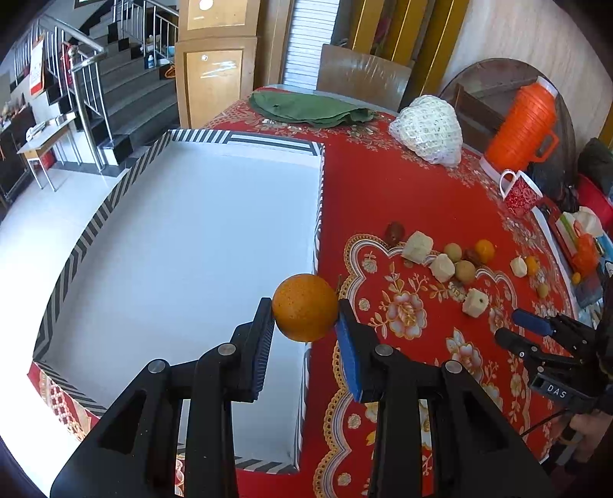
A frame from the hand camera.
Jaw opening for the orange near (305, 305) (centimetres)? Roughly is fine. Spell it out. three centimetres
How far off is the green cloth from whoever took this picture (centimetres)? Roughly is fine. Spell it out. thirty-nine centimetres
